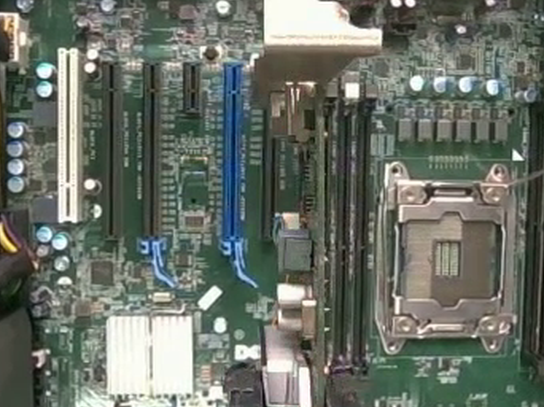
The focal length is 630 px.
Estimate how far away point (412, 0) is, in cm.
31.6
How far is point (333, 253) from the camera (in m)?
0.33
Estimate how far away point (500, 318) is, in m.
0.34
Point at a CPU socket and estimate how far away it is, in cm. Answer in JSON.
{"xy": [444, 234], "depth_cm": 33.2}
